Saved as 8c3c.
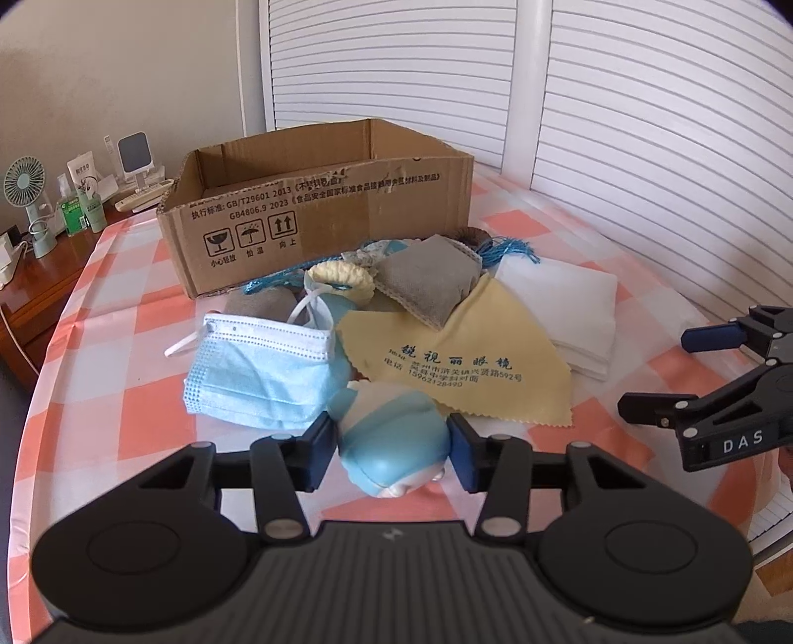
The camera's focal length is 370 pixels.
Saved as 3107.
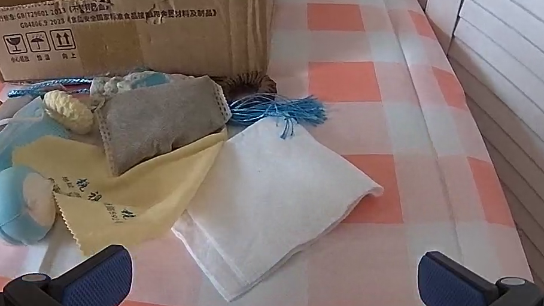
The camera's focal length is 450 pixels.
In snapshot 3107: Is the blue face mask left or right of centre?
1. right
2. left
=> 2
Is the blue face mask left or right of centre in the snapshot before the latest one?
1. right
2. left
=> 2
